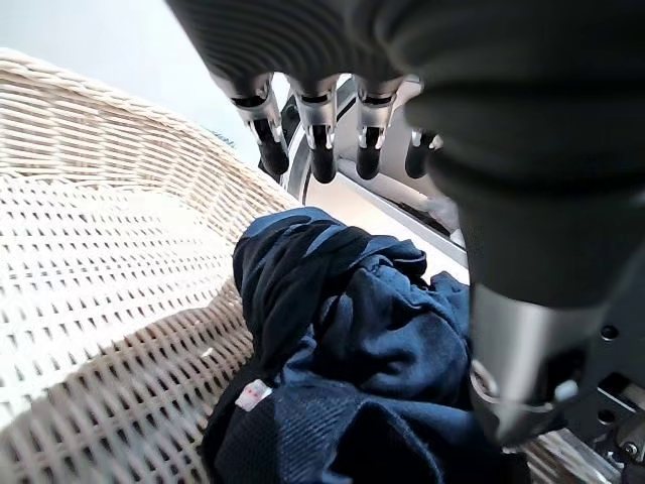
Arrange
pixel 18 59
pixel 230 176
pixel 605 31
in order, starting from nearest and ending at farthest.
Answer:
1. pixel 605 31
2. pixel 18 59
3. pixel 230 176

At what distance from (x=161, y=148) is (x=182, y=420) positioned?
0.23 metres

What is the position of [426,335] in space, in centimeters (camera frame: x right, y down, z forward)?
(3.7, 2.9, 12.1)

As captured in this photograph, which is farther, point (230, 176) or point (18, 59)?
point (230, 176)

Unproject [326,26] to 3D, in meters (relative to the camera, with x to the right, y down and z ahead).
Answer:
(-0.001, -0.050, 0.068)

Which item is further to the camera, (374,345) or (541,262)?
(374,345)

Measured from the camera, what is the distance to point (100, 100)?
227mm

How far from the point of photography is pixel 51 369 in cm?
11.5

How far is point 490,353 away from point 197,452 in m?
0.11

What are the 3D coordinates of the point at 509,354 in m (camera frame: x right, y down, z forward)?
(0.041, 0.022, 0.072)

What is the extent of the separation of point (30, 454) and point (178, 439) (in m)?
0.04

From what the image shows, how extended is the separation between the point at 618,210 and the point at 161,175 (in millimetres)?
302

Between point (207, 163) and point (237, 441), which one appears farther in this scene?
point (207, 163)

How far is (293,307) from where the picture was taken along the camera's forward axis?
0.12 meters

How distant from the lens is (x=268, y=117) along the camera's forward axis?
0.14 meters

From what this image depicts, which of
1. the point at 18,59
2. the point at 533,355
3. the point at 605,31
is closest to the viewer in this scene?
the point at 605,31

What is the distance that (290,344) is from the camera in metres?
0.12

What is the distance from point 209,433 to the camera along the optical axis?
0.12m

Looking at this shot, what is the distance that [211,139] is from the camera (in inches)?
11.15

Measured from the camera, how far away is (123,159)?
0.25 m

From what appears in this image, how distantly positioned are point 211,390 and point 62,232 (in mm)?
122

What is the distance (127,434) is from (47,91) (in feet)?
0.72

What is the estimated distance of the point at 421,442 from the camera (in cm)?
9.6
